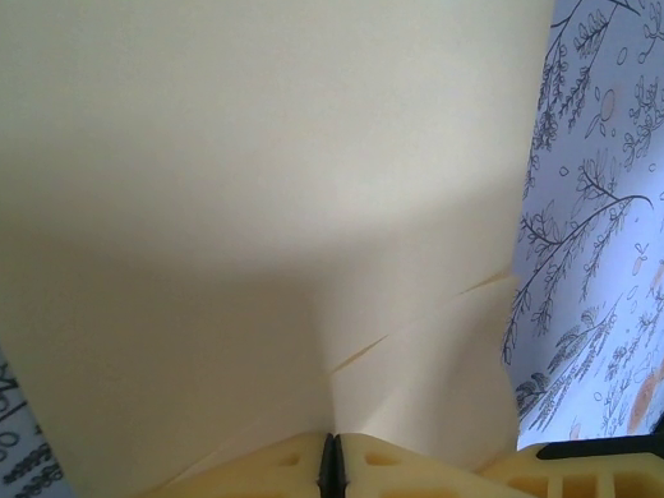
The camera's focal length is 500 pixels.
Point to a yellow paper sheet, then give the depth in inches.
x=243, y=196, 2.7 inches
